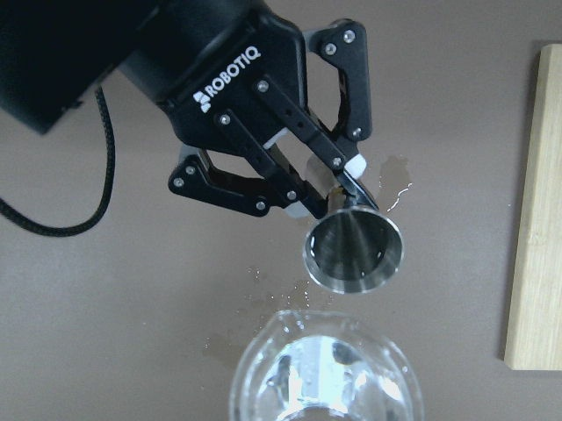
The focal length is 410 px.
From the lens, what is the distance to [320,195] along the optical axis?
0.834ft

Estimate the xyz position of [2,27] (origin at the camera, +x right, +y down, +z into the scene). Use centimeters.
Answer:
(-8.9, -5.8, 12.9)

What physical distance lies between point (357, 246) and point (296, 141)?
0.222 meters

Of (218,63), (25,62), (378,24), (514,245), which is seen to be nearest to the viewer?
(25,62)

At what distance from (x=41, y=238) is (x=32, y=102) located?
0.336 m

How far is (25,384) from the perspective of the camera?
1.483 ft

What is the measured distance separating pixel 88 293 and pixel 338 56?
37.1 centimetres

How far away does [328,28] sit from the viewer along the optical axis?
0.200m

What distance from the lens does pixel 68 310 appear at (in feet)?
1.436

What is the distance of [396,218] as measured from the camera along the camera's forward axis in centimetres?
42.0

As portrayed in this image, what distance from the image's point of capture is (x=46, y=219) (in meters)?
0.421

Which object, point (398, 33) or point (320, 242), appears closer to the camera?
point (320, 242)

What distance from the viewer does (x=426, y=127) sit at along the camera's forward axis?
0.404 metres

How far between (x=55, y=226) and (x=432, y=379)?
43.7 cm

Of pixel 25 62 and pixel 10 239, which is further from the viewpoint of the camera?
pixel 10 239

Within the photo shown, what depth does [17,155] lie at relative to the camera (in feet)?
1.347

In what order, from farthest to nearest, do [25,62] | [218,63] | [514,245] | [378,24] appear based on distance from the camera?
1. [514,245]
2. [378,24]
3. [218,63]
4. [25,62]

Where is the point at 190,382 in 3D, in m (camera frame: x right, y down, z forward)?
(-0.102, 0.193, 0.451)

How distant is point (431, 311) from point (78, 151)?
40.4 cm

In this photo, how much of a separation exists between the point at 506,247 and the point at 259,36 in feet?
1.173

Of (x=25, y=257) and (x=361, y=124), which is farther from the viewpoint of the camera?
(x=25, y=257)

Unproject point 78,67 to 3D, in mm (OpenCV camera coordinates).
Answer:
(-70, -49, 140)

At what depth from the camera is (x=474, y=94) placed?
0.399 meters
